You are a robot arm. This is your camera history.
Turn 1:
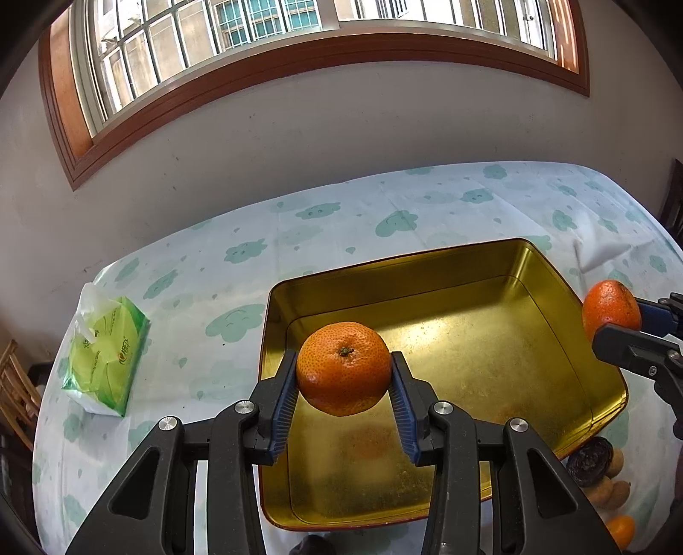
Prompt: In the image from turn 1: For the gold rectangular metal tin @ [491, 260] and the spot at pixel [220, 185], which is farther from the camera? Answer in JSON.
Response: {"estimate": "spot at pixel [220, 185]"}

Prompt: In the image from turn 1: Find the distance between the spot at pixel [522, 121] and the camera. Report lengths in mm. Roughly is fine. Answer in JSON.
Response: {"estimate_mm": 456}

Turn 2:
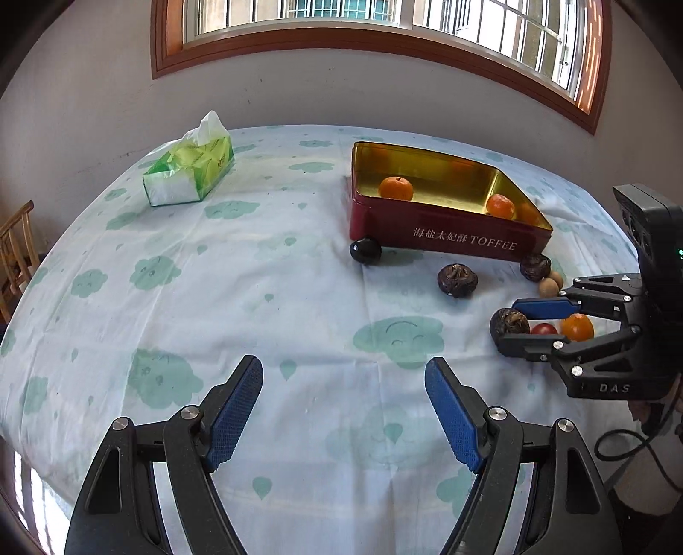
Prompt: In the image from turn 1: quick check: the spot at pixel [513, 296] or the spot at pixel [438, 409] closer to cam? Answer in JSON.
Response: {"estimate": "spot at pixel [438, 409]"}

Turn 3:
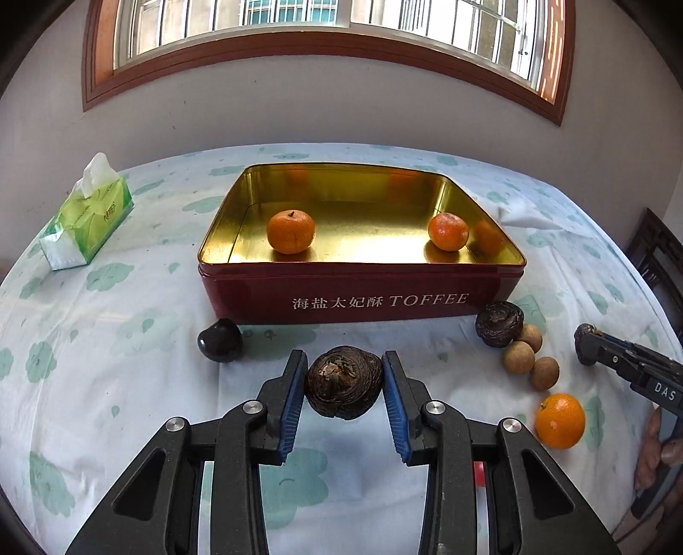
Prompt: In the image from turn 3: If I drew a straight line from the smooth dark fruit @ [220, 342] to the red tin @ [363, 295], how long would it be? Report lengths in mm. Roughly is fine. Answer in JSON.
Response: {"estimate_mm": 90}

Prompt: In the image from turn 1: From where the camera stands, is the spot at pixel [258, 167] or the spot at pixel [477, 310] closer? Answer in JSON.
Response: {"estimate": "spot at pixel [477, 310]"}

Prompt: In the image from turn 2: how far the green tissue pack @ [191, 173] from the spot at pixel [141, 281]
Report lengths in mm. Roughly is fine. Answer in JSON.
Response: {"estimate_mm": 153}

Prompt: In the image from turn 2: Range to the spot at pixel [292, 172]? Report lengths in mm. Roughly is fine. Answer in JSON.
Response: {"estimate_mm": 355}

